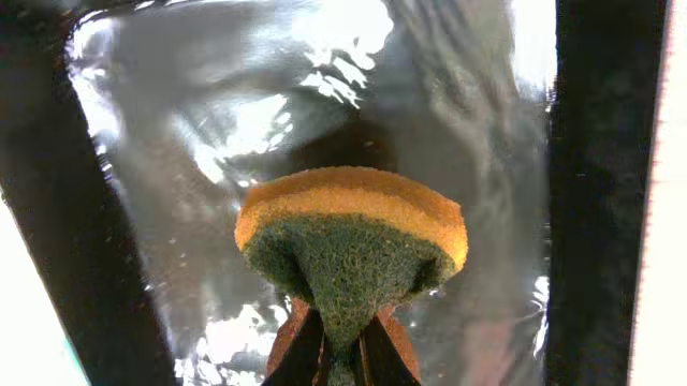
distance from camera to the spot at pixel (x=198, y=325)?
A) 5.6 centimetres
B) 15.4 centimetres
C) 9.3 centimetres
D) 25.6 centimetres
B
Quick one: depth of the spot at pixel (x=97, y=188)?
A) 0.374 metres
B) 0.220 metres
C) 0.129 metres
C
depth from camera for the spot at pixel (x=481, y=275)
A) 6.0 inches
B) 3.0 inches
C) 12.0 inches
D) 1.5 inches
A
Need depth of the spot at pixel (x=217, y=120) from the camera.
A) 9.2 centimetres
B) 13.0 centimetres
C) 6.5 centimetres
B
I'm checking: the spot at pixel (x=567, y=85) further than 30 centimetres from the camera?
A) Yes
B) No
B
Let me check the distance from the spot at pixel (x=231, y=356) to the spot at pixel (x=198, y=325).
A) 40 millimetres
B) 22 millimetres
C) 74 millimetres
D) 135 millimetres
B
